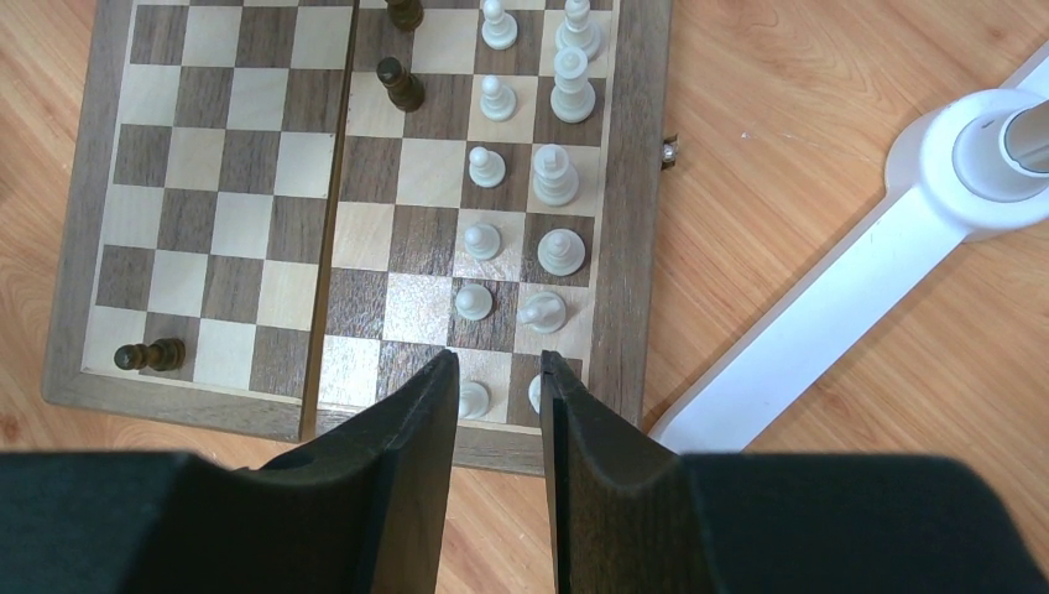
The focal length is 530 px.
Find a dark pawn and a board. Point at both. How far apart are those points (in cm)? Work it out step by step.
Dark pawn: at (406, 92), depth ≈ 23.1 cm
Board: at (271, 219), depth ≈ 25.0 cm
Offset in the image plane ≈ 8.6 cm
Depth offset = 25.0 − 23.1 = 1.9 cm
Distance = √(offset in the image plane² + depth offset²) = √(8.6² + 1.9²) = 8.8 cm
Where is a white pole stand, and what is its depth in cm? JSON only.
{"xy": [966, 194], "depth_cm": 20.6}
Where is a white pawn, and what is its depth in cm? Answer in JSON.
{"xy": [500, 24], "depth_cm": 23.2}
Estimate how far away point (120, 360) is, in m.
0.228
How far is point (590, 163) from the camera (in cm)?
23.1
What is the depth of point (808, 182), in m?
0.241
